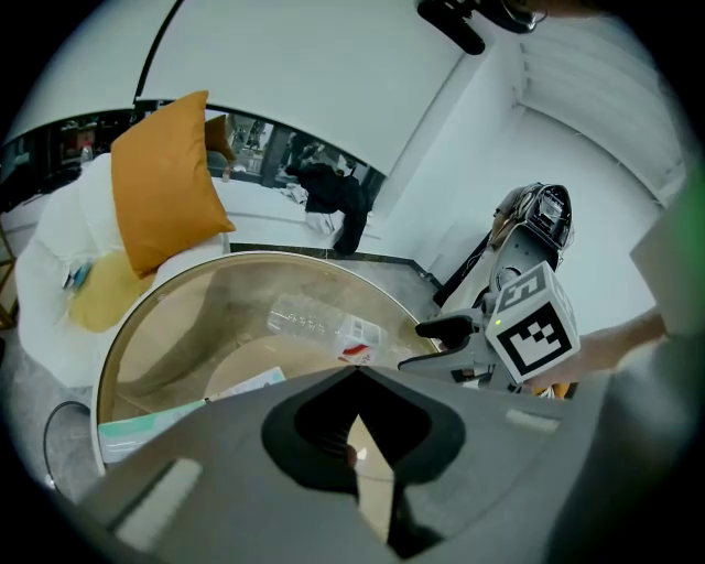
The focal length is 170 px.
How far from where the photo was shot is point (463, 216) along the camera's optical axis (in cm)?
168.5

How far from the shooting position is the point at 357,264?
1503mm

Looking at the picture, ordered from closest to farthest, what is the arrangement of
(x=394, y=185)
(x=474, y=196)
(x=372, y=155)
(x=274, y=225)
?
1. (x=274, y=225)
2. (x=372, y=155)
3. (x=394, y=185)
4. (x=474, y=196)

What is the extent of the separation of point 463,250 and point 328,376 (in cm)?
212.3

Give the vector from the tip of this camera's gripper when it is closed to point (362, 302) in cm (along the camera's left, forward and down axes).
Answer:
(-1.3, 35.0, 0.0)

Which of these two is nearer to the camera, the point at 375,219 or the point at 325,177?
the point at 325,177

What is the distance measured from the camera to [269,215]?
0.837 meters

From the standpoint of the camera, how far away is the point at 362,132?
35.15 inches

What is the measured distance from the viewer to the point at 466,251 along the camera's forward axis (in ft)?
5.602

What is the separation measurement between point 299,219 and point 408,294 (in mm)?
1171

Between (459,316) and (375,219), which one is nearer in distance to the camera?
(459,316)

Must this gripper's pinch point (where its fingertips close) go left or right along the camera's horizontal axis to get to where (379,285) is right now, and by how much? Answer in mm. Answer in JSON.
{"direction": "right", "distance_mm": 204}

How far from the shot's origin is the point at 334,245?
1234 millimetres

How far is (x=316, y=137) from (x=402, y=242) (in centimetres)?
126.2

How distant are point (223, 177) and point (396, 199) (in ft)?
4.058

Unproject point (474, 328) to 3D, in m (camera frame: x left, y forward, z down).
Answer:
(-0.144, 0.173, 0.056)

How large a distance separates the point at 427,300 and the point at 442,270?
1.747 ft

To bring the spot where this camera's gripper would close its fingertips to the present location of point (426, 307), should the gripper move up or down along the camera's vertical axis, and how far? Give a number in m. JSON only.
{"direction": "down", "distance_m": 0.191}

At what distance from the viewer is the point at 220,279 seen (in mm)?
281

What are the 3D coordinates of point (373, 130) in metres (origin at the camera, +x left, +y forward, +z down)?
(-0.129, 0.910, -1.064)

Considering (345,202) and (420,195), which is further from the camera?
(420,195)

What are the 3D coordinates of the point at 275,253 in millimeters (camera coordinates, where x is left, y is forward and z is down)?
(186, 364, -69)

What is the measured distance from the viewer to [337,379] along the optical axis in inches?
3.42

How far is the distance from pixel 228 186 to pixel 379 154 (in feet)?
3.481

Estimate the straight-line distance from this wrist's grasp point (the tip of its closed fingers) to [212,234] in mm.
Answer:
531

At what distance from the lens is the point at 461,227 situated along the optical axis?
1711 millimetres

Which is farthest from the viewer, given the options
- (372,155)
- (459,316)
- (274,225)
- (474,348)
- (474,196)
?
(474,196)
